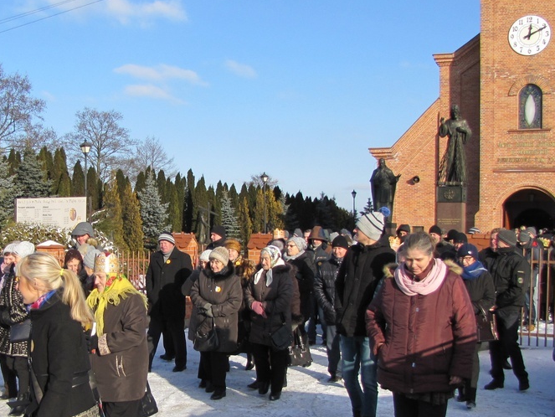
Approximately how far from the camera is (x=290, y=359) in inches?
319

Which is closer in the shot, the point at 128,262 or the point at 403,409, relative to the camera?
the point at 403,409

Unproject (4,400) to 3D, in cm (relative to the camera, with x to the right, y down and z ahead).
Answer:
(-289, 203, 689)

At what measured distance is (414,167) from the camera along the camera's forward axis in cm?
2727

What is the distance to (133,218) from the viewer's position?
1460 inches

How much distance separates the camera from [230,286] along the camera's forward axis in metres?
7.13

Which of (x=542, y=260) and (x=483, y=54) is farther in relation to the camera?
(x=483, y=54)

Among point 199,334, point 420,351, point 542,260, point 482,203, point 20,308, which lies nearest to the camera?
point 420,351

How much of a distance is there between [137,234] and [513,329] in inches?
1264

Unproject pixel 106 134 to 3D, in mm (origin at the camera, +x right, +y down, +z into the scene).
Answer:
(-14451, -6269, 55024)

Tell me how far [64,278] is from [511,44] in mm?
24925

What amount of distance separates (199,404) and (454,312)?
11.7 feet

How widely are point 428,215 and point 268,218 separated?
17.4 m

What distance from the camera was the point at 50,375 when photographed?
11.9 ft

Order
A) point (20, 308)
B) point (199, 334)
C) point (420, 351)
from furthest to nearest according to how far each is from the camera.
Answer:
point (199, 334), point (20, 308), point (420, 351)

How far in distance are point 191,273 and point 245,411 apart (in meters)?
2.64

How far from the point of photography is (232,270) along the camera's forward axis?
7.23m

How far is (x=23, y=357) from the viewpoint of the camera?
6.08 metres

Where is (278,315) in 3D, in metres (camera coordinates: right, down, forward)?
(0.01, 1.14, 6.95)

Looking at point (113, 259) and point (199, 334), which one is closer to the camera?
point (113, 259)

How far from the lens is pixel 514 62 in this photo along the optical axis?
25433 mm

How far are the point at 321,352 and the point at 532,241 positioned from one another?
5.91m

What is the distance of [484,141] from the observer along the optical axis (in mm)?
25694
